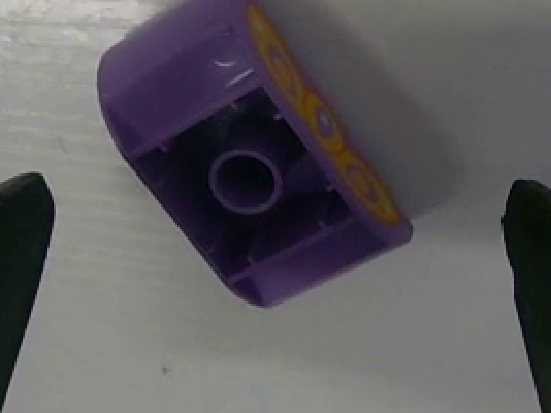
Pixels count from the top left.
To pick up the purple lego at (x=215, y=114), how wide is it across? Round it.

Close to 3 centimeters.

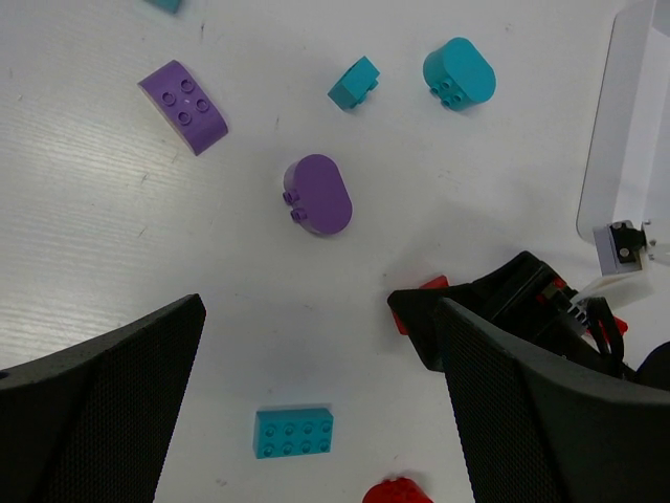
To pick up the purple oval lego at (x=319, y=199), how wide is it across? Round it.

Close to 4 centimeters.

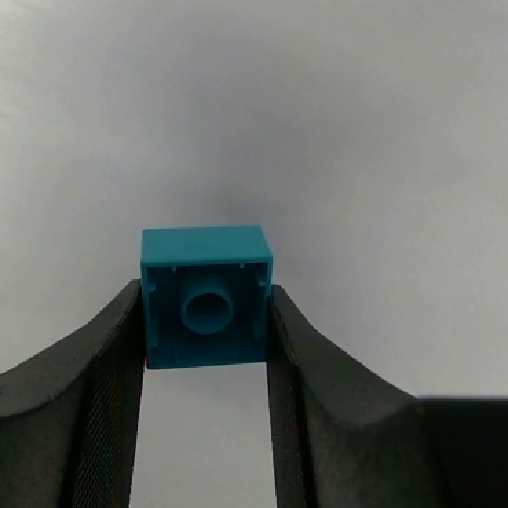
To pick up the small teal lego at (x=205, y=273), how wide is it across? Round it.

Close to 3 centimeters.

